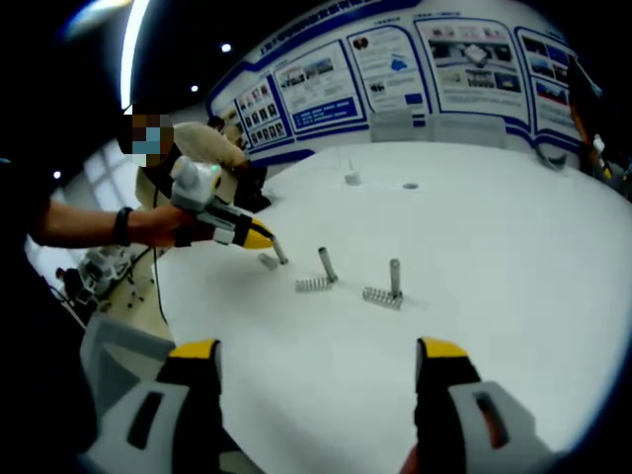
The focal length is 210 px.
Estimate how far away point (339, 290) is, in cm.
28.3
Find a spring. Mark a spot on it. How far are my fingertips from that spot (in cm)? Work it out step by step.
Where the fingertips would meet: at (325, 339), depth ≈ 12.5 cm
Spring: at (314, 283), depth ≈ 30.5 cm
Forward = object depth − fingertip depth = 30.5 − 12.5 = 18.0 cm
Right of the fingertips ≈ -1.1 cm
Down from the fingertips ≈ -0.3 cm
Distance = √(forward² + right² + down²) = √(18.0² + (-1.1)² + (-0.3)²) = 18.0 cm
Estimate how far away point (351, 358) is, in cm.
19.7
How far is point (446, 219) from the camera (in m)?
0.334
